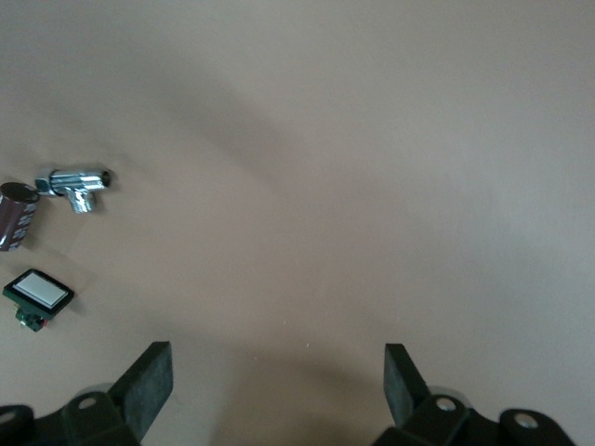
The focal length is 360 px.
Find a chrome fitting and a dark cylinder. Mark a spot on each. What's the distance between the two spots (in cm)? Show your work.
Chrome fitting: at (79, 181), depth ≈ 30.8 cm
Dark cylinder: at (17, 216), depth ≈ 32.1 cm
Difference in the image plane ≈ 7.0 cm
Depth difference = 32.1 - 30.8 = 1.3 cm
Straight-line distance = sqrt(difference in the image plane^2 + depth difference^2) = sqrt(7.0^2 + 1.3^2) = 7.1 cm
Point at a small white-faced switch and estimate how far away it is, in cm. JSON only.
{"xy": [37, 296], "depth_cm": 34.8}
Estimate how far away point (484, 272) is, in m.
0.330
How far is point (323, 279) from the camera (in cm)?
34.6
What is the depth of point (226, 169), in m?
0.314
